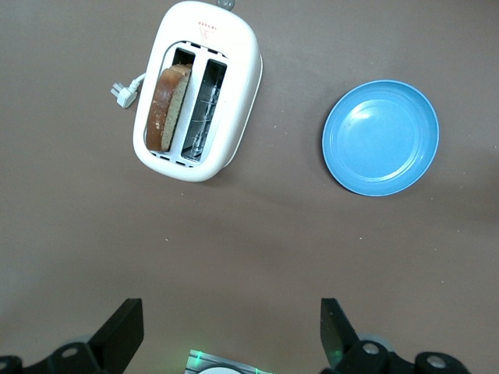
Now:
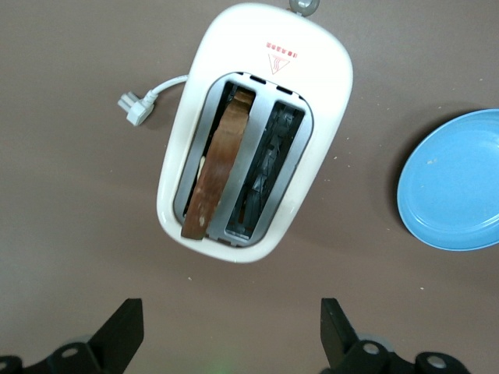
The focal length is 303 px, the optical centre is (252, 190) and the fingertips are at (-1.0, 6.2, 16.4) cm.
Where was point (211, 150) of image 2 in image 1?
[161, 77]
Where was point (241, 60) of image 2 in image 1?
[183, 33]
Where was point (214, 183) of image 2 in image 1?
[164, 98]
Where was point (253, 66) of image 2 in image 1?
[191, 36]
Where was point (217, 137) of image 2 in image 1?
[165, 71]
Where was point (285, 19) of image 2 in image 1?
[209, 8]
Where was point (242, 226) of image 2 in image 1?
[192, 154]
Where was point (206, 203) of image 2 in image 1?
[159, 111]
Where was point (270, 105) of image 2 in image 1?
[204, 62]
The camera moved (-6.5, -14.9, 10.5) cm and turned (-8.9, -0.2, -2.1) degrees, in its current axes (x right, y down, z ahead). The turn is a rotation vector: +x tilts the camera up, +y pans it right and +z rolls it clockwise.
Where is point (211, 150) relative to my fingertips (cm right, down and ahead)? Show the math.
In image 1: (161, 77)
Lens distortion: small
Corrected for the turn = (161, 77) rotated by (8.9, 0.2, 2.1) degrees = (161, 16)
Parallax in y = 16 - 150 = -134 px
Pixels from centre = 16 - 190 = -174 px
Depth = (focal length × move down - pixels from centre × move ahead) / parallax = (303 × (-14.9) - (-174) × 10.5) / (-134) = (-4514.7 - (-1827)) / (-134) = -2687.7 / (-134) = 20.1 cm
Right of the camera = (x - centre x) × depth / focal length = (211 - 252) × 20.1 / 303 = -2.7 cm
Down from the camera = (y - centre y) × depth / focal length = (150 - 190) × 20.1 / 303 = -2.7 cm
Offset = (right, down, depth) - fingertips = (-2.7, -2.7, 20.1) - (-1.0, 6.2, 16.4) = (-1.7, -8.9, 3.7) cm
Is that point where the fingertips would close? no
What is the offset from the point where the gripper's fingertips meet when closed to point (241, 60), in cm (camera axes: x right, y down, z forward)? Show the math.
In image 1: (183, 33)
Lens distortion: small
Corrected for the turn = (183, 33) rotated by (8.9, 0.2, 2.1) degrees = (184, -35)
Parallax in y = -35 - 60 = -95 px
Pixels from centre = -35 - 190 = -225 px
Depth = (focal length × move down - pixels from centre × move ahead) / parallax = (303 × (-14.9) - (-225) × 10.5) / (-95) = (-4514.7 - (-2362.5)) / (-95) = -2152.2 / (-95) = 22.7 cm
Right of the camera = (x - centre x) × depth / focal length = (241 - 252) × 22.7 / 303 = -0.8 cm
Down from the camera = (y - centre y) × depth / focal length = (60 - 190) × 22.7 / 303 = -9.7 cm
Offset = (right, down, depth) - fingertips = (-0.8, -9.7, 22.7) - (-1.0, 6.2, 16.4) = (0.2, -15.9, 6.3) cm
Is that point where the fingertips would close? no
